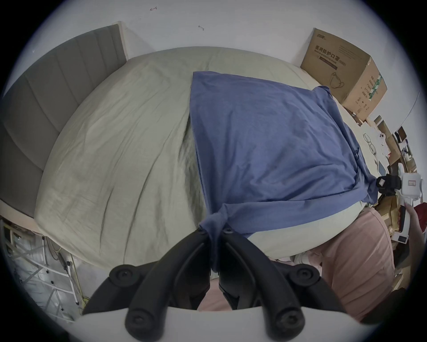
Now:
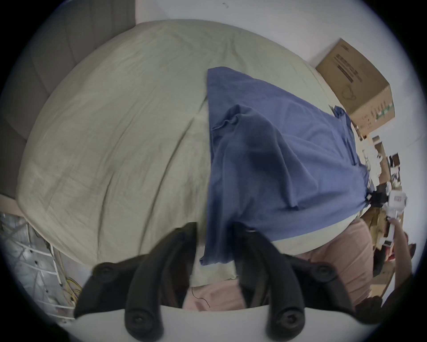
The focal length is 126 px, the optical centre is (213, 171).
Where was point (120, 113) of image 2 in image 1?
[115, 149]
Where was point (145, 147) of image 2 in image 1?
[132, 173]
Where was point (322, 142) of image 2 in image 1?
[301, 137]
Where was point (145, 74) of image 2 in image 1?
[132, 115]
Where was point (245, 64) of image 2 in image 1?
[216, 85]
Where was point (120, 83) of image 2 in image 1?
[114, 124]
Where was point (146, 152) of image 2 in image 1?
[133, 176]
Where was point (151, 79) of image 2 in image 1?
[136, 118]
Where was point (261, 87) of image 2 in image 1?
[229, 103]
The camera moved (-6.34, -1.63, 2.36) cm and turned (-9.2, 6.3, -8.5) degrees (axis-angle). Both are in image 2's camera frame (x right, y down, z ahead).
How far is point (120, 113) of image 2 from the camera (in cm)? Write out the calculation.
Same point in image 1: (115, 149)
Lens distortion: too large to triangulate
Depth by eye ~ 13.5 cm
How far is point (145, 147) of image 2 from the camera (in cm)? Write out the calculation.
Same point in image 1: (132, 173)
Lens distortion: too large to triangulate
Depth by eye ~ 13.2 cm
